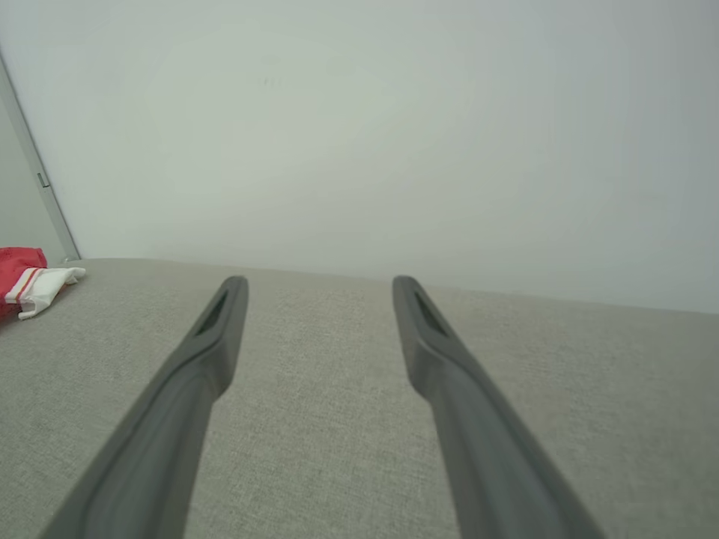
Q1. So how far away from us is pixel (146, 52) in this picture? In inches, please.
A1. roughly 24.1 in

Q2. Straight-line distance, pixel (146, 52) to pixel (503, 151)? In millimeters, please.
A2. roughly 639 mm

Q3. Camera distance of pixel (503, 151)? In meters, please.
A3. roughly 0.540 m

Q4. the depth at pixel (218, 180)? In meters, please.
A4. roughly 0.684 m

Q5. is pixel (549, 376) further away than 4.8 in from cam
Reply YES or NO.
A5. YES

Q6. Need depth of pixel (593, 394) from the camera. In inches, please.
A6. roughly 11.1 in

